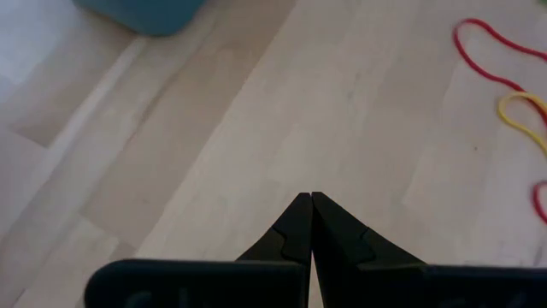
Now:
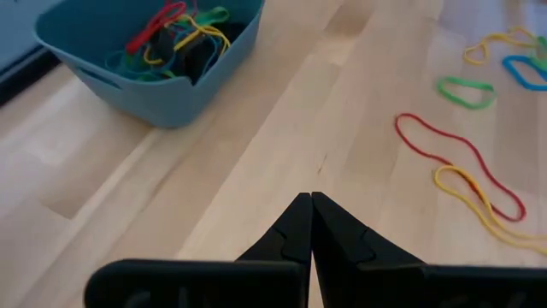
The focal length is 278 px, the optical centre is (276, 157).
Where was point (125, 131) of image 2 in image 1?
[103, 38]
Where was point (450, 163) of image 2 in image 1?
[522, 89]
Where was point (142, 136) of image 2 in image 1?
[125, 43]
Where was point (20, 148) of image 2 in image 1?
out of view
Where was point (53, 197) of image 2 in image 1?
[23, 120]
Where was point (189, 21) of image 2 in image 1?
out of view
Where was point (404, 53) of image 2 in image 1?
out of view
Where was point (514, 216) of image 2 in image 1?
out of view
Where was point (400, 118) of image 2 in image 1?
[462, 26]
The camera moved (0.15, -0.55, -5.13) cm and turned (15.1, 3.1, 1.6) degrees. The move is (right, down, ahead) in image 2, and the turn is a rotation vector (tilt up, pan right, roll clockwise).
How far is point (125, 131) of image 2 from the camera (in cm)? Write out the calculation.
In image 1: (103, 38)
Lens distortion: small
Without the rotation = (103, 38) rotated by (-15.1, -3.1, -1.6) degrees = (93, 120)
Shift in x = 93 − 125 = -32 px
Pixels from centre = 93 − 276 = -183 px
Depth = (focal length × move right − pixels from centre × move ahead) / shift = (278 × 0.15 − (-183) × (-5.13)) / (-32) = (41.7 − 938.79) / (-32) = -897.09 / (-32) = 28.0 cm
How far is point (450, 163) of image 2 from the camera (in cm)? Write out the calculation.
In image 1: (522, 89)
Lens distortion: small
Without the rotation = (522, 89) rotated by (-15.1, -3.1, -1.6) degrees = (489, 159)
Shift in x = 489 − 450 = 39 px
Pixels from centre = 489 − 276 = 213 px
Depth = (focal length × move right − pixels from centre × move ahead) / shift = (278 × 0.15 − 213 × (-5.13)) / 39 = (41.7 − (-1092.69)) / 39 = 1134.39 / 39 = 29.1 cm
